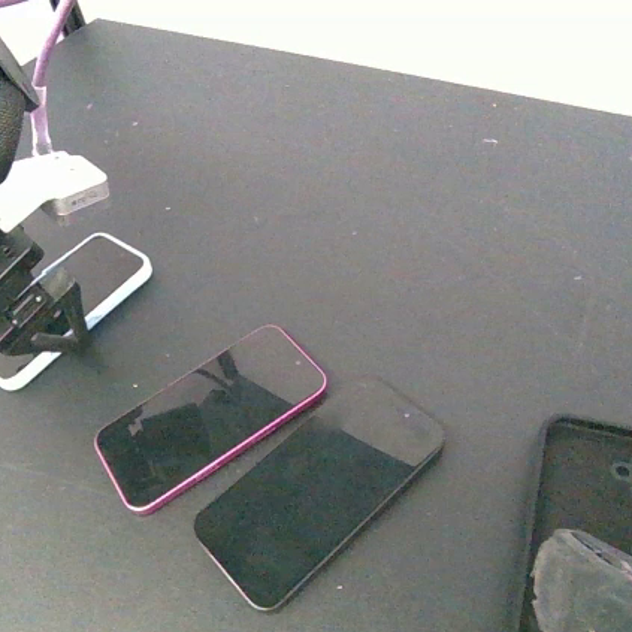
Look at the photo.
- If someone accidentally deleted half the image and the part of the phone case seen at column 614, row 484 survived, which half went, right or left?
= left
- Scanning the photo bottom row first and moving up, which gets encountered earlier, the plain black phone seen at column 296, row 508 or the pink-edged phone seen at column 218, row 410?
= the plain black phone
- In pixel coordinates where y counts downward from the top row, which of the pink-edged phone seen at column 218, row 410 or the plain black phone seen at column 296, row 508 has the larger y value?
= the plain black phone
